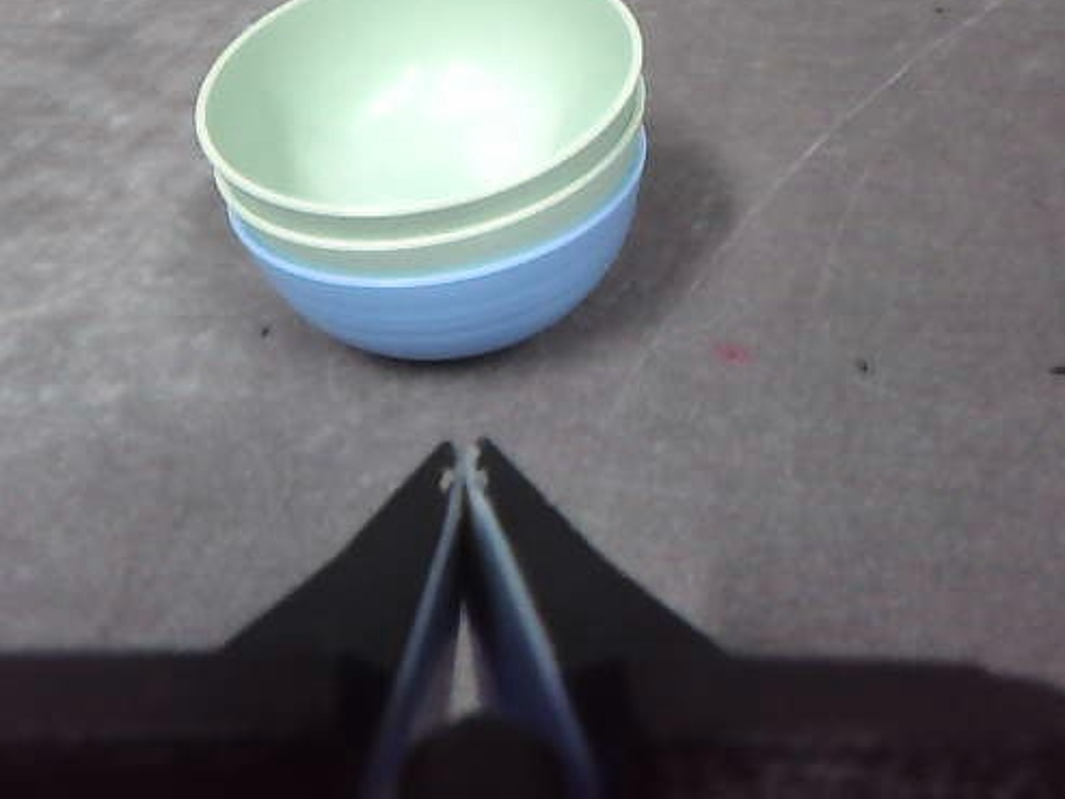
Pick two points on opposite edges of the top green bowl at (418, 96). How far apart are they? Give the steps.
Real size ≈ 12.9 cm
Edges: (198, 137), (640, 55)
Size in pixels = √((640 − 198)² + (137 − 55)²) = 450 px
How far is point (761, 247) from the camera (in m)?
0.34
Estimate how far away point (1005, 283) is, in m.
0.31
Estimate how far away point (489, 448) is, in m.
0.13
